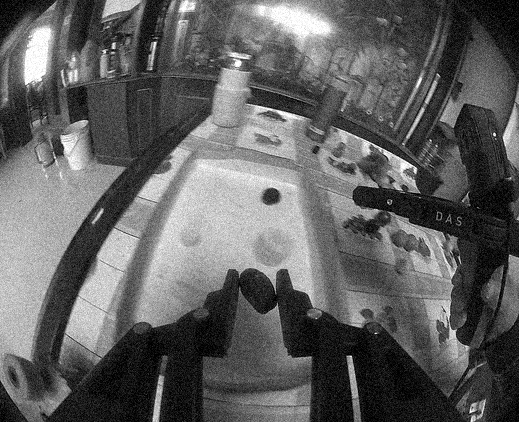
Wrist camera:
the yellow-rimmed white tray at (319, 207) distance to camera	25.2 centimetres
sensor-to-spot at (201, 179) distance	28.6 centimetres
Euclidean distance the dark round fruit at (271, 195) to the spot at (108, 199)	22.8 centimetres
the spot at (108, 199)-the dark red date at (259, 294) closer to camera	The dark red date at (259, 294)
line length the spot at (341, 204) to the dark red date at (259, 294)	28.9 centimetres
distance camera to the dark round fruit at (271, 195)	27.7 centimetres
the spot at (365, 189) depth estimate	15.5 centimetres
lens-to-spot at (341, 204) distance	33.9 centimetres
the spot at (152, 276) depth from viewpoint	17.5 centimetres
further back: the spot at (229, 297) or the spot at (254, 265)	The spot at (254, 265)
